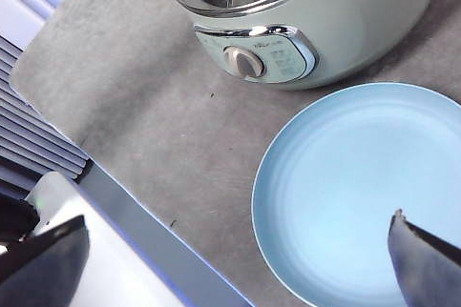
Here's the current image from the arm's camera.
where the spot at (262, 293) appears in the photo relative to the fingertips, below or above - below
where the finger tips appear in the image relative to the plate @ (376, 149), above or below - below
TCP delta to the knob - 0.5cm to the right, 0.0cm up and 27.0cm forward
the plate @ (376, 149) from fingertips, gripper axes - 12.0cm to the right, 6.9cm down and 23.5cm forward
